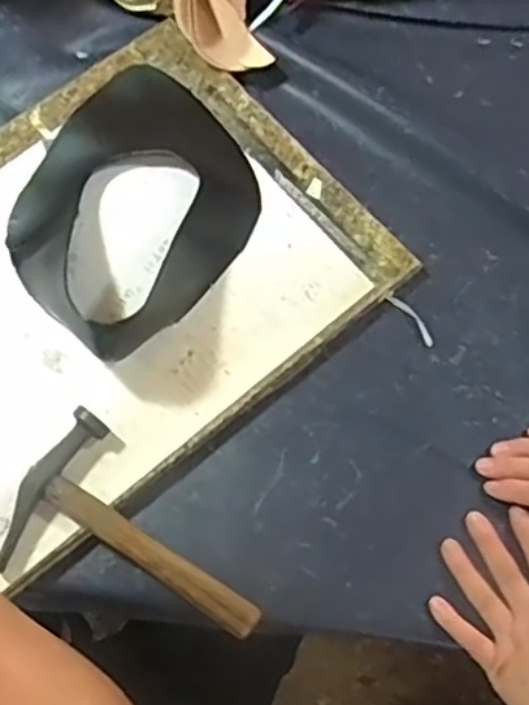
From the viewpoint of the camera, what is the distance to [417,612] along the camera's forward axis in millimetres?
523

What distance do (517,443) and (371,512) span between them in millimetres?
119

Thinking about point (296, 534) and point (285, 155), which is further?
point (285, 155)

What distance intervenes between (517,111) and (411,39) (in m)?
0.118

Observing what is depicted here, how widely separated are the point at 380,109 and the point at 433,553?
1.227 ft

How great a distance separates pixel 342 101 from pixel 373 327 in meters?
0.210

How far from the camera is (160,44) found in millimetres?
690

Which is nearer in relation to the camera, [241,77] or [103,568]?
[103,568]

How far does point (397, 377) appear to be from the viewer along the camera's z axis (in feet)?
1.929

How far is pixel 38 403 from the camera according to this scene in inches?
22.64

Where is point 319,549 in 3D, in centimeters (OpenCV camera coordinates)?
(4.0, 14.4, 54.5)

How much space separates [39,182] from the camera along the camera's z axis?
63.7 centimetres

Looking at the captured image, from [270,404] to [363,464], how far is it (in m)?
0.084

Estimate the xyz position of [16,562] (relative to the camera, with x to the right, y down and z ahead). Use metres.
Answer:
(-0.175, 0.150, 0.532)

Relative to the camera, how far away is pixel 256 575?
53.7 centimetres

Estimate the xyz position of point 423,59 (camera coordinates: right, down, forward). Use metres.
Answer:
(0.142, -0.261, 0.691)

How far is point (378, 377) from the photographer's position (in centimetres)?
58.8

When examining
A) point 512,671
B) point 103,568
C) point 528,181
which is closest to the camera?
point 512,671

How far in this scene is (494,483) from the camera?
1.786 feet

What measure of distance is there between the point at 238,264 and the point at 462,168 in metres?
0.204

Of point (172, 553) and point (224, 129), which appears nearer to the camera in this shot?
point (172, 553)

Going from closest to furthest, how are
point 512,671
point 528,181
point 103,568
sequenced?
point 512,671 < point 103,568 < point 528,181

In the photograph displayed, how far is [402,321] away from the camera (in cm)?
60.5
